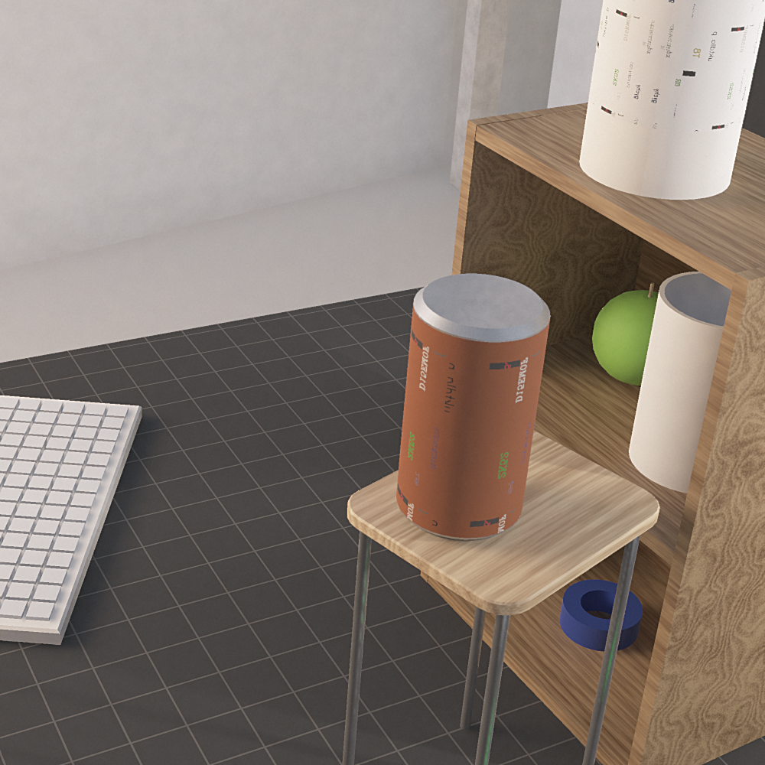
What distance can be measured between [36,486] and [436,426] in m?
0.514

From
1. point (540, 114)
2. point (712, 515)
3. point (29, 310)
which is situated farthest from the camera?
point (29, 310)

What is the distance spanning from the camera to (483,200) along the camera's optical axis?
0.883 meters

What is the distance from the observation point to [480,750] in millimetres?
711

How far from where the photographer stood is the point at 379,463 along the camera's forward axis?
45.94 inches

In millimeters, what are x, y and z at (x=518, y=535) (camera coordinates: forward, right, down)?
(700, 69, 78)

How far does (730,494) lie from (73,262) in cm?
304.8

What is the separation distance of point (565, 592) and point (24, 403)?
1.638 ft

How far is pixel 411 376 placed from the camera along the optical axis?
0.666 m

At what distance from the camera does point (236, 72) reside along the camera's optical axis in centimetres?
373.3

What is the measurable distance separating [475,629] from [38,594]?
31.8 cm

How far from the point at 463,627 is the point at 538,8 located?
12.013 feet

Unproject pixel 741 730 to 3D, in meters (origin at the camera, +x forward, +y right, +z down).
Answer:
(0.895, 0.235, 0.228)

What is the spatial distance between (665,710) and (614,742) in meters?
0.069

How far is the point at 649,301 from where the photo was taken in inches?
35.90

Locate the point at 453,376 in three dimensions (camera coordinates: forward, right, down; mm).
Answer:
(643, 33, -3)

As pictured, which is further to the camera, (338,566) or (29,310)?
(29,310)

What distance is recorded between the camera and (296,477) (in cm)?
114.0

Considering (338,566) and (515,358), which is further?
(338,566)

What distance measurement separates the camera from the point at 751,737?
2.977 ft

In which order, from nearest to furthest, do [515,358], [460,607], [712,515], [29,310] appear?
[515,358]
[712,515]
[460,607]
[29,310]

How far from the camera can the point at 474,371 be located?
0.638 metres
